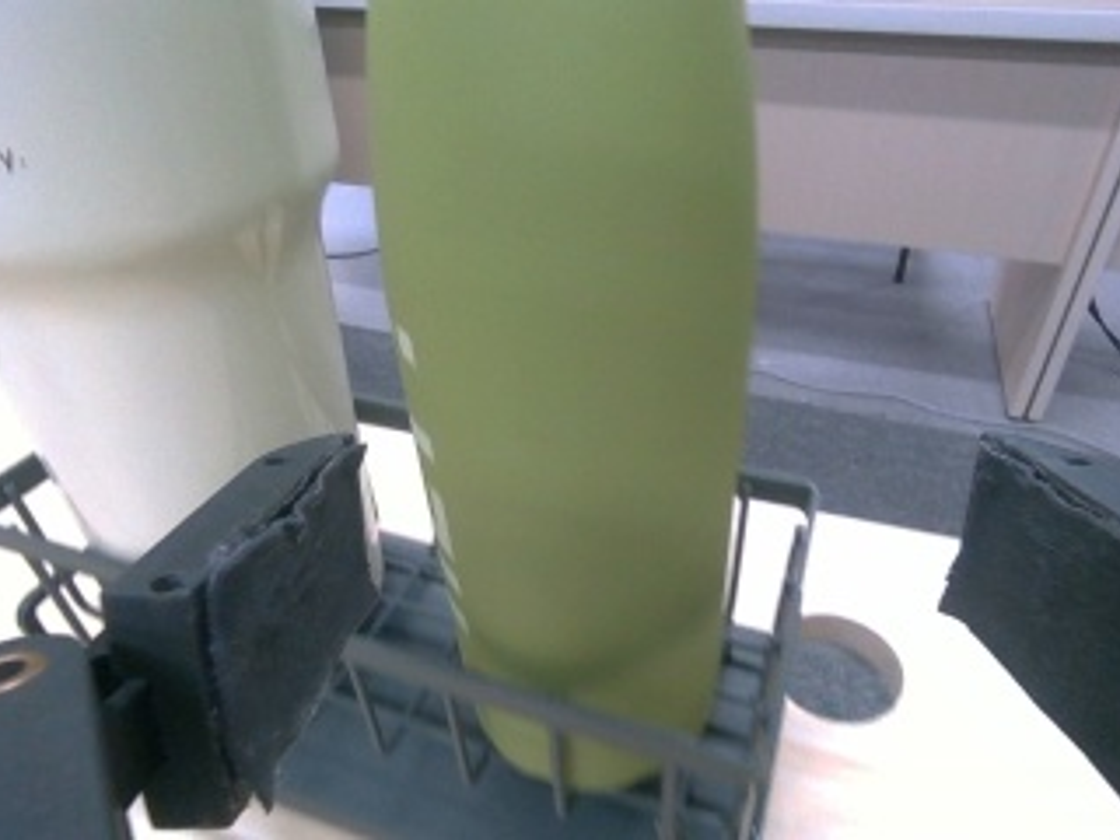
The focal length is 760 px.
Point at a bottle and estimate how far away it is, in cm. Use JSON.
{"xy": [561, 159], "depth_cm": 10.6}
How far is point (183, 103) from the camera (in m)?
0.137
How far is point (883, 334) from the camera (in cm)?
178.0
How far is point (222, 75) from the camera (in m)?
0.140
